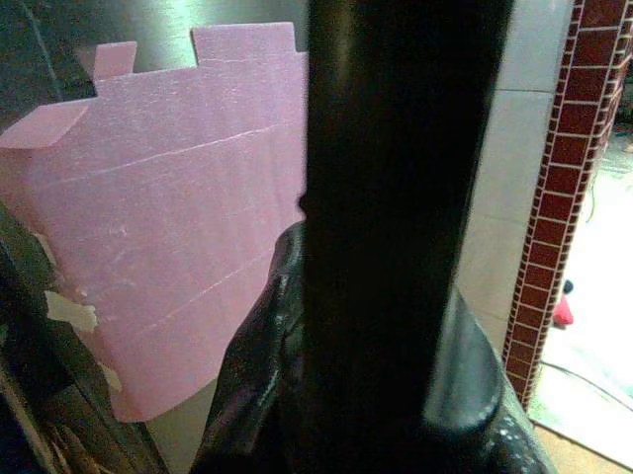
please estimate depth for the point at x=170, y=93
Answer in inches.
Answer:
about 15.6 inches
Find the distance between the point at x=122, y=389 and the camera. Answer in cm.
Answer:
about 41.6 centimeters
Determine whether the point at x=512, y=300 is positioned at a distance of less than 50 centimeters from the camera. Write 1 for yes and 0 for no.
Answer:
0
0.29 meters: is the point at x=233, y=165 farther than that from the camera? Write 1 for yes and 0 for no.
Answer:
1
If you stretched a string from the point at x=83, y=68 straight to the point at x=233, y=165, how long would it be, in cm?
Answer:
about 18.2 centimeters
